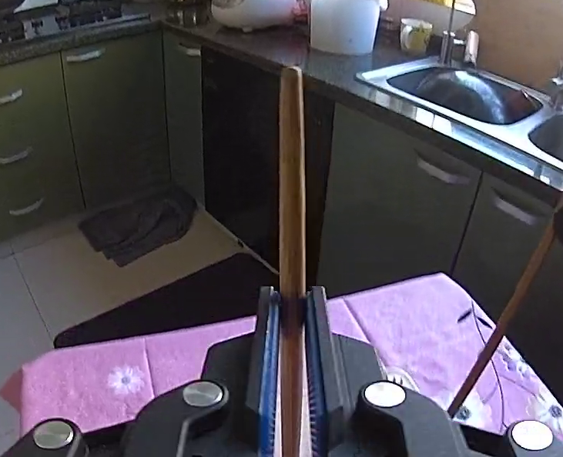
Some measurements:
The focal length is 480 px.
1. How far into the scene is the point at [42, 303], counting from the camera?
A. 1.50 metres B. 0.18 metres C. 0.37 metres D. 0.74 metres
A
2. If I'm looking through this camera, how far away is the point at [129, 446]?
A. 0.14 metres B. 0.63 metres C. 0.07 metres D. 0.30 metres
C
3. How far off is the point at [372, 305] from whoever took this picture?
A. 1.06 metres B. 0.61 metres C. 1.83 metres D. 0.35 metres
B
